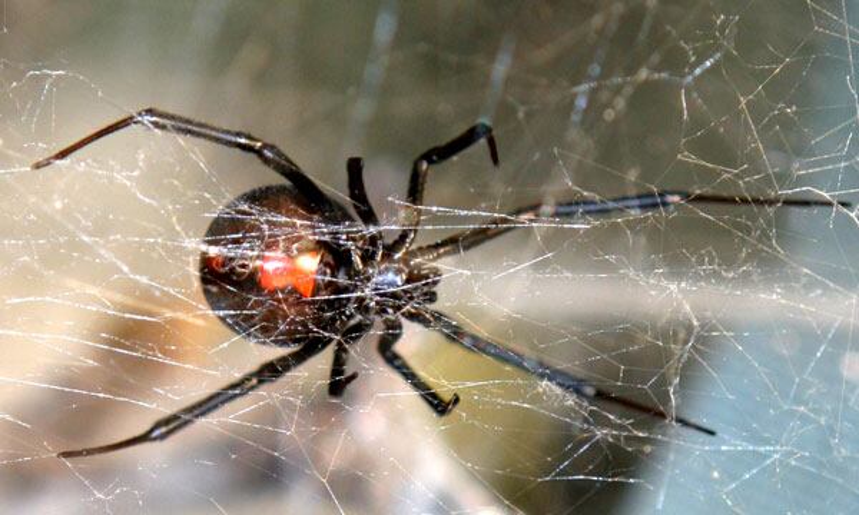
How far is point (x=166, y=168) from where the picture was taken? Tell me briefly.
7.6 centimetres or so.

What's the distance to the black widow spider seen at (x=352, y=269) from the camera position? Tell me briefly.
The camera is 6.7 centimetres from the black widow spider seen at (x=352, y=269).

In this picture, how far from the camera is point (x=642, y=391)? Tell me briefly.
Maybe 6.4 centimetres.

